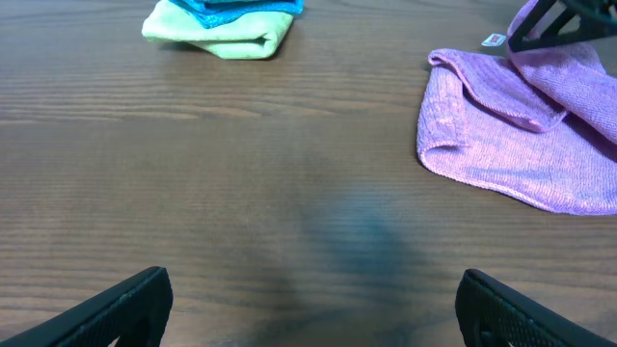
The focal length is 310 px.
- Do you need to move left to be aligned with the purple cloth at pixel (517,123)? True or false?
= false
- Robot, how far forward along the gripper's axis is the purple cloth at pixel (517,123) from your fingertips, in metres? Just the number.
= 0.210
